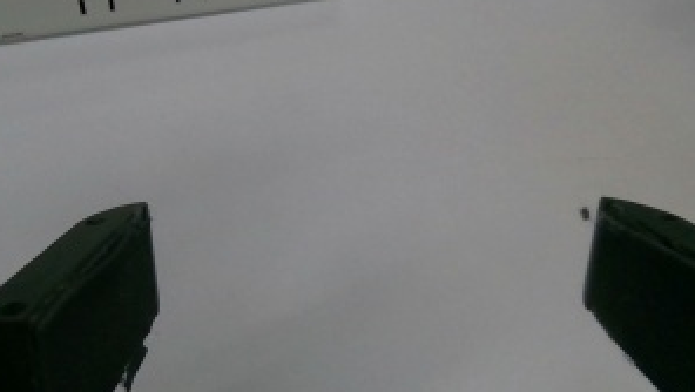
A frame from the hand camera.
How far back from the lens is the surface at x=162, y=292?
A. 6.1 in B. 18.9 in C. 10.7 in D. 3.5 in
A

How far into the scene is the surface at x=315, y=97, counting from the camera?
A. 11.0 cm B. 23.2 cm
B

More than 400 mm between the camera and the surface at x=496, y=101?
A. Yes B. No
B

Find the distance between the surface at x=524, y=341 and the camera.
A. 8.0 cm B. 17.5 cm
B

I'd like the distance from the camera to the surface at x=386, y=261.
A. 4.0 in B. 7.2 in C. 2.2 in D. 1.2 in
B

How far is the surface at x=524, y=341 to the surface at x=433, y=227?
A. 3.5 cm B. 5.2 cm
B

